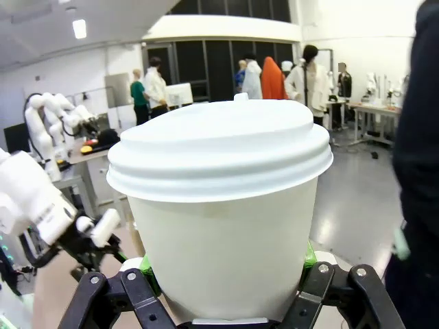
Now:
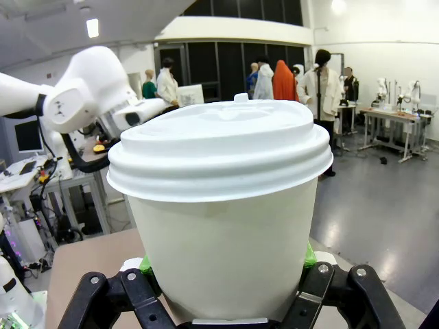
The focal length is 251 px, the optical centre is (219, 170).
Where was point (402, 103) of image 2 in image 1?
[392, 98]
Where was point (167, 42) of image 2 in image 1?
[155, 42]
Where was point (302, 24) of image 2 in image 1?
[290, 20]
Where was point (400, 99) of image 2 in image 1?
[390, 93]
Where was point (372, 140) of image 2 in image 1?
[362, 135]
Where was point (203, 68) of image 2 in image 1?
[191, 67]
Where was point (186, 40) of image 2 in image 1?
[174, 39]
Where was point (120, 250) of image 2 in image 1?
hidden
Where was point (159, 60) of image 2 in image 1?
[147, 60]
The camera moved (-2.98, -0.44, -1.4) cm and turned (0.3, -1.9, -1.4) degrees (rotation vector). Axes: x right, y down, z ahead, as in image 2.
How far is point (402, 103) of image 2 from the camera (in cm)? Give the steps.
In image 1: (392, 98)
Lens distortion: too large to triangulate
Depth by eye ≈ 380.7 cm
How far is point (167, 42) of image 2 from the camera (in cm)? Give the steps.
In image 1: (155, 42)
Lens distortion: too large to triangulate
Depth by eye ≈ 553.3 cm
